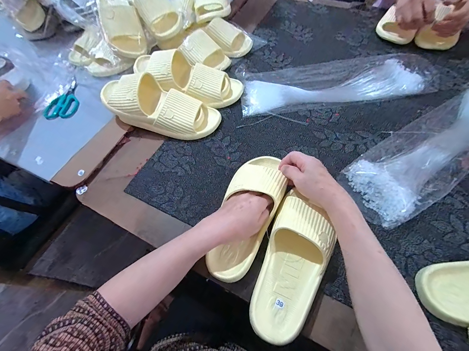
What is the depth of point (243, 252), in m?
0.363
